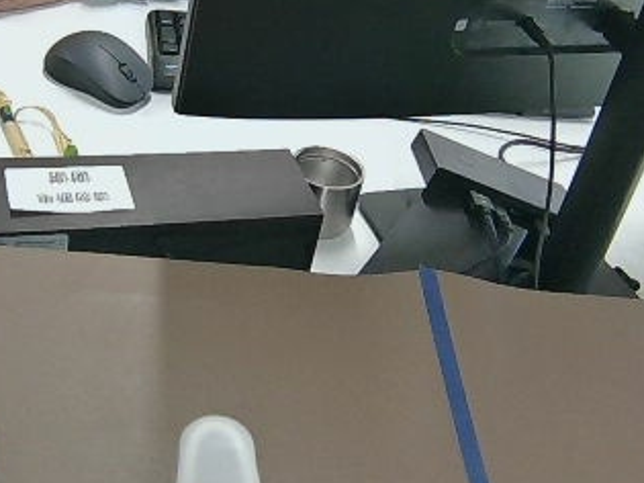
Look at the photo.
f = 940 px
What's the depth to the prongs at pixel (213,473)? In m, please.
About 0.23 m
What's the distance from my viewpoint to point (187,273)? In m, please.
About 0.52 m
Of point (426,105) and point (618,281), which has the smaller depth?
Point (426,105)
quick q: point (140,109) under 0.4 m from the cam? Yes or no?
No
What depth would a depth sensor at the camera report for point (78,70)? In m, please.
About 0.82 m
